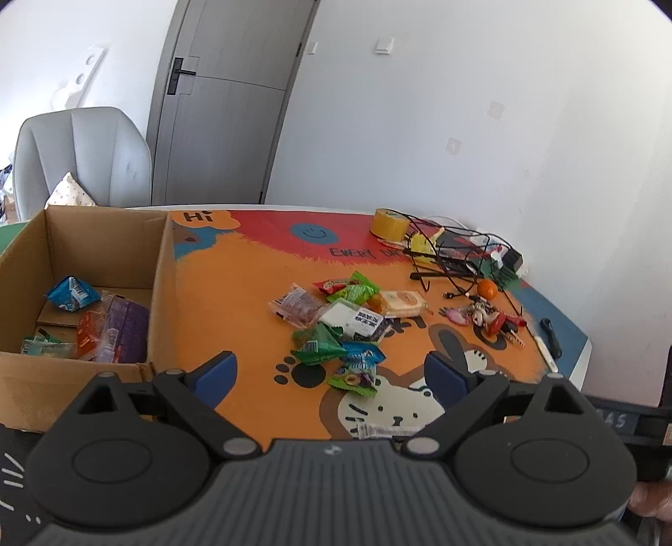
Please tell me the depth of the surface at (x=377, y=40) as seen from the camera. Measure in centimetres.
114.0 cm

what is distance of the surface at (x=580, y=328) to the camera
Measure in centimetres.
64.4 cm

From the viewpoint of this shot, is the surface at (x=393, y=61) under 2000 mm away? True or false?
true

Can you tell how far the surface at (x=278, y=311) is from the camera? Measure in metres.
0.355 m

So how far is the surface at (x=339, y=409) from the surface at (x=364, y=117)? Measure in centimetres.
133.7 cm

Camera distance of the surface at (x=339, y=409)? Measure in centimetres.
27.4 cm

